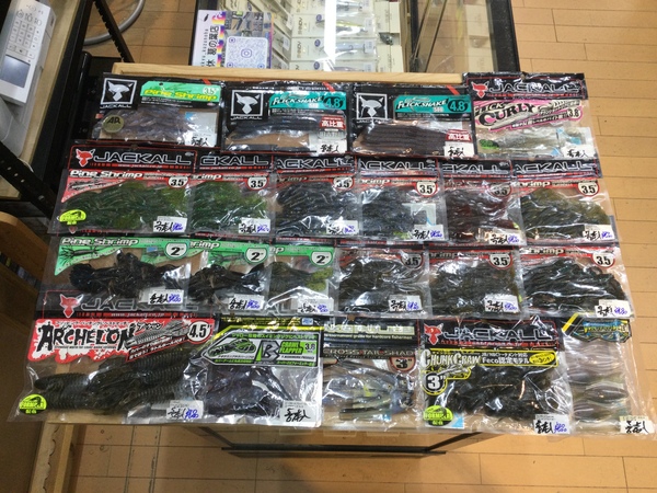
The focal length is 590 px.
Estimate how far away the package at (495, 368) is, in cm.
65.4
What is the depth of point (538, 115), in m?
0.774
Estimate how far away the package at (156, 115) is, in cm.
77.3
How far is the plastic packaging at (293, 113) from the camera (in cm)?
77.3
